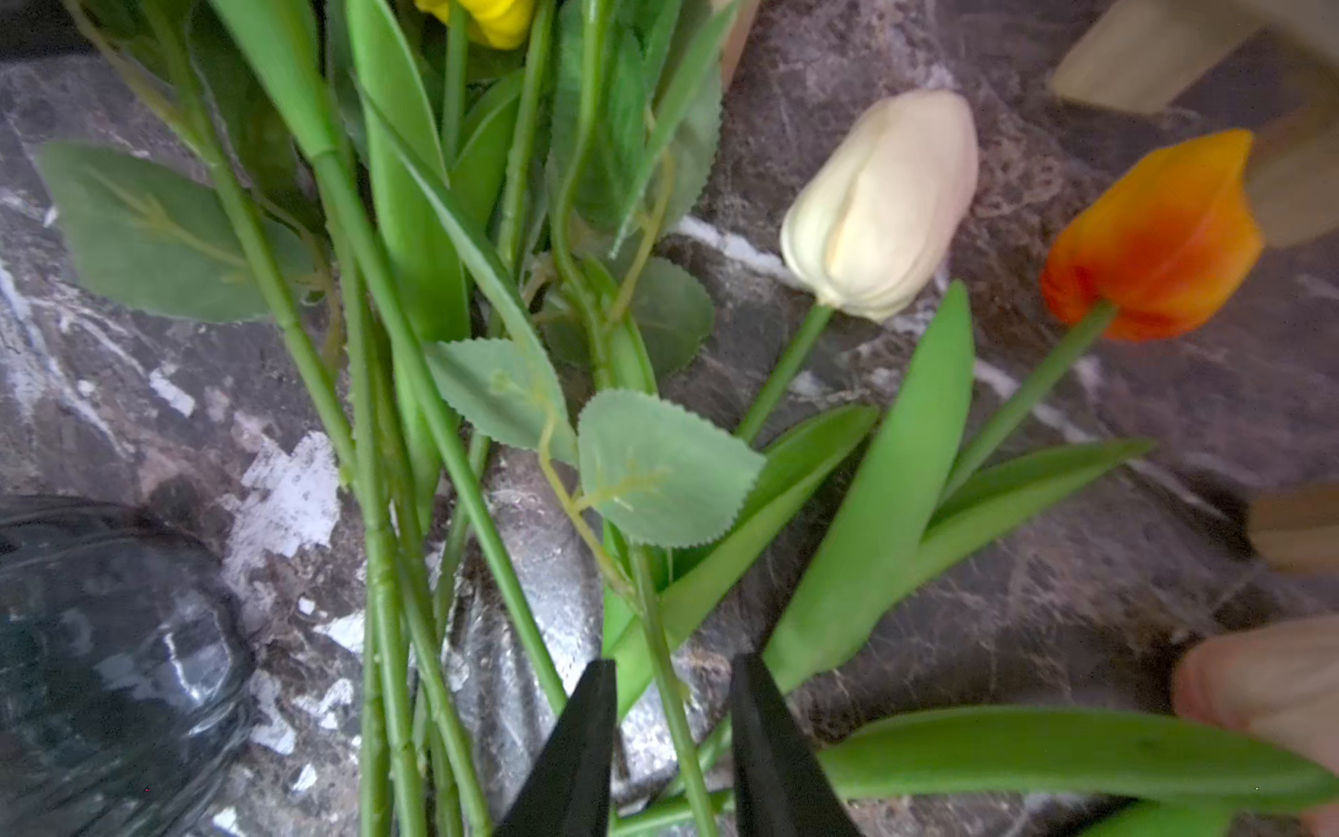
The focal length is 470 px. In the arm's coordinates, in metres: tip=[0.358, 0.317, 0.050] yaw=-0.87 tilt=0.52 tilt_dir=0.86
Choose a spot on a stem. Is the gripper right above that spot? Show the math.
Stem: pixel (997, 437)
Going straight down, the gripper lands at: (671, 663)
Offset right in the picture ~ 0.078 m
Offset up in the picture ~ 0.048 m
Picture right, in the arm's axes = (cos(yaw), sin(yaw)) = (cos(-0.87), sin(-0.87)) = (0.645, -0.764)
Picture up, in the arm's axes = (-sin(yaw), cos(yaw)) = (0.764, 0.645)
Move = offset right * picture right + offset up * picture up = 0.078 * (0.645, -0.764) + 0.048 * (0.764, 0.645) = (0.087, -0.029) m
Target = tip + move = (0.358, 0.317) + (0.087, -0.029) = (0.445, 0.288) m
Distance to move = sqrt(0.087**2 + (-0.029)**2) = 0.092 m
Lined up (within 0.02 m)? 0.092 >= 0.02, so no
